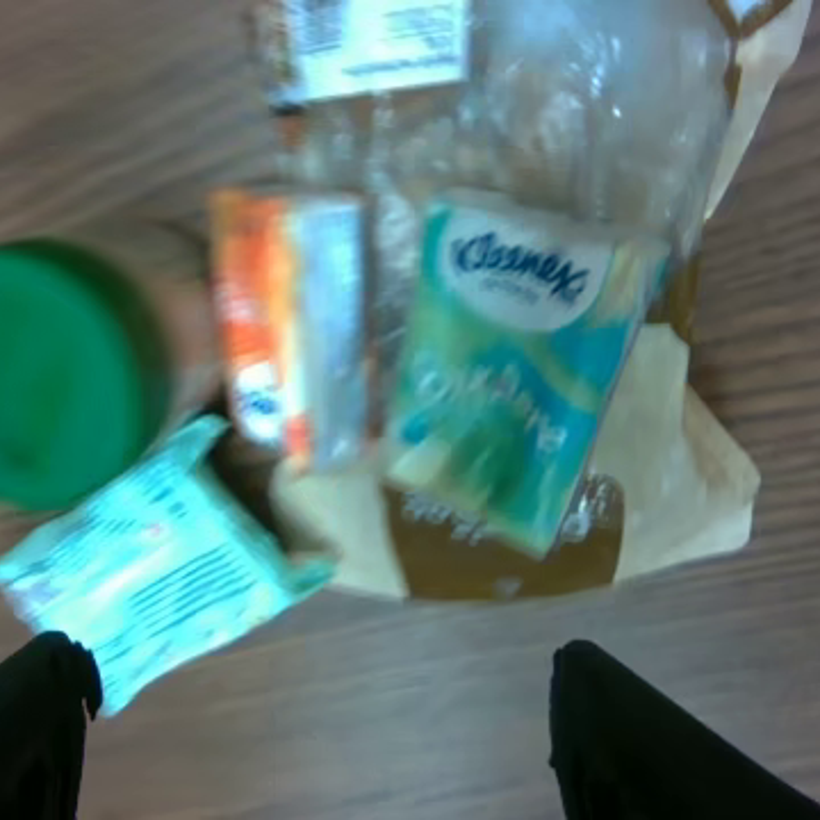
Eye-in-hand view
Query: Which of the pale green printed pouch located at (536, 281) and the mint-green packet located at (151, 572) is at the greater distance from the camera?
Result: The mint-green packet.
